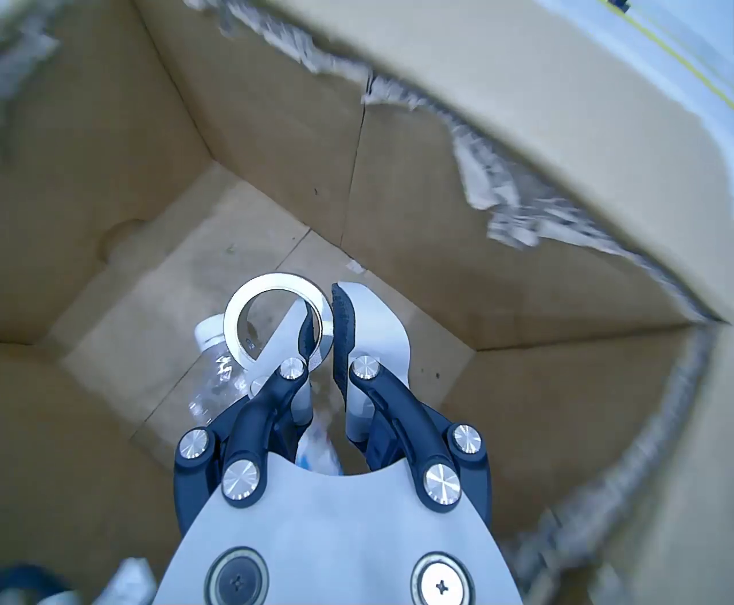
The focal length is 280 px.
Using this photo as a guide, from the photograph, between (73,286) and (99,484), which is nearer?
(99,484)

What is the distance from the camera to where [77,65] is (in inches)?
4.77

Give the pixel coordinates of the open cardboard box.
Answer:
(487,274)

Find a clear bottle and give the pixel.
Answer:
(214, 368)

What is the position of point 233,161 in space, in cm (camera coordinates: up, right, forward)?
(11.2, -9.9, 23.1)

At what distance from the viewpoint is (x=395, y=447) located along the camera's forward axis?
0.073m

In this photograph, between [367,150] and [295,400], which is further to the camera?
[367,150]

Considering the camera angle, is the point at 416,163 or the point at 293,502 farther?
the point at 416,163

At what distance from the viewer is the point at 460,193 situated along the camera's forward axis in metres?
0.109

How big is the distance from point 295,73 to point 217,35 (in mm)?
46

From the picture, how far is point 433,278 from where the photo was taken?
177 mm

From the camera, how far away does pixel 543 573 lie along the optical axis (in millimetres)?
83

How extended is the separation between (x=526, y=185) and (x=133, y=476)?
279 millimetres

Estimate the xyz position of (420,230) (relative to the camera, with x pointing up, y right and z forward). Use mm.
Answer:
(34, 36, 144)

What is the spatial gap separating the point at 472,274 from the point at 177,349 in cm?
22.1

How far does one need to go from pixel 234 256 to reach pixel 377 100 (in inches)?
7.18

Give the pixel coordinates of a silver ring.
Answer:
[273,282]

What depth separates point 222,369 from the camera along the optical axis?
0.640 ft

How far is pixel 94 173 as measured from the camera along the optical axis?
163 millimetres

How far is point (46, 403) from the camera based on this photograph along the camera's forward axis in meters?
0.171
